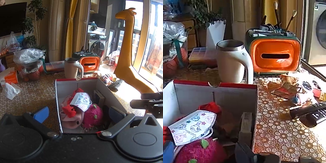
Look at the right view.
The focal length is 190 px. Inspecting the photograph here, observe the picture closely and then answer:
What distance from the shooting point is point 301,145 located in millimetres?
389

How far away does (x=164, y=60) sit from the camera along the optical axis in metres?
0.633

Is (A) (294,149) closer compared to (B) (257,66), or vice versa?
(A) (294,149)

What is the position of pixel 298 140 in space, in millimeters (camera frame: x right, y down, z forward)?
(126, 128, 404)

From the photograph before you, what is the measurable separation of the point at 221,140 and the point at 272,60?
15.49 inches

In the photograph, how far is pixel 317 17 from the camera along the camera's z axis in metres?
1.639

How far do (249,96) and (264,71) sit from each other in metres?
0.266

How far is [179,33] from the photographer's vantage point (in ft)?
2.018

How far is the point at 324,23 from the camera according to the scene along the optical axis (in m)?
1.662

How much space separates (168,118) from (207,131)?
124 millimetres

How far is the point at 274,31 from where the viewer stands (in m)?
0.659

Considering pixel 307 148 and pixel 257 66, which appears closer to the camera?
pixel 307 148

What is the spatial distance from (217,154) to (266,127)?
18.6 centimetres

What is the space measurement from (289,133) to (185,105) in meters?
0.258

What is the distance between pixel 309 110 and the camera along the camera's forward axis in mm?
462

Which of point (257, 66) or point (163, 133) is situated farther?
point (257, 66)

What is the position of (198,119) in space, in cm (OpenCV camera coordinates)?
(-8.5, 7.1, 33.9)

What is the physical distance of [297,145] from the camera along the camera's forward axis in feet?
1.280

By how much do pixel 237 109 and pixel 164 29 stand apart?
0.391 meters

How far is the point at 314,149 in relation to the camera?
1.230ft

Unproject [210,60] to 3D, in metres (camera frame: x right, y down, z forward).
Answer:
(-0.127, -0.080, 0.714)
